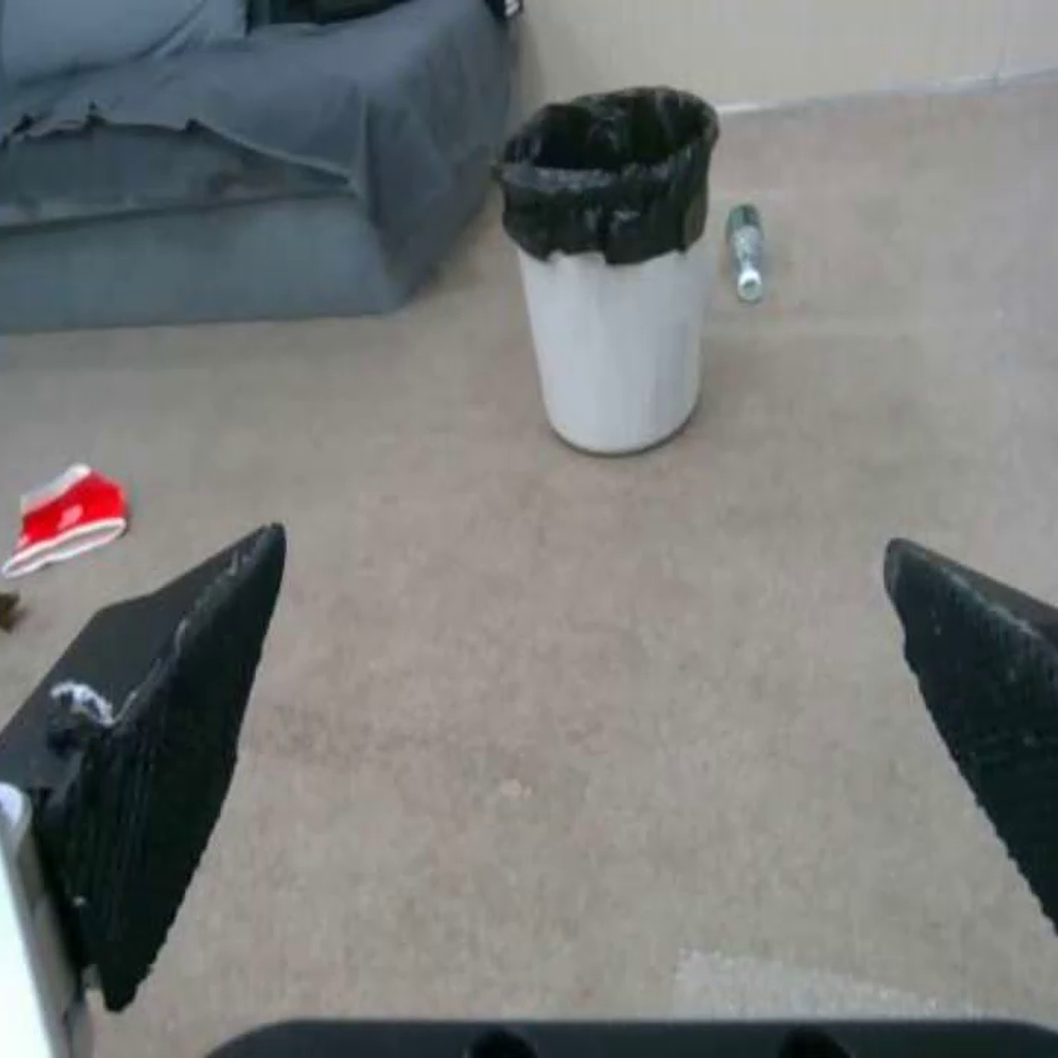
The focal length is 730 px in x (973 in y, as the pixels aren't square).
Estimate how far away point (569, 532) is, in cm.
79.7
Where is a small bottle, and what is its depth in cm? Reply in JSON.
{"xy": [745, 222], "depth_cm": 109.1}
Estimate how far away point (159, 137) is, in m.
1.196
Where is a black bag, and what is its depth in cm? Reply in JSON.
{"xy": [642, 193], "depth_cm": 70.4}
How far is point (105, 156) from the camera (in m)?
1.248
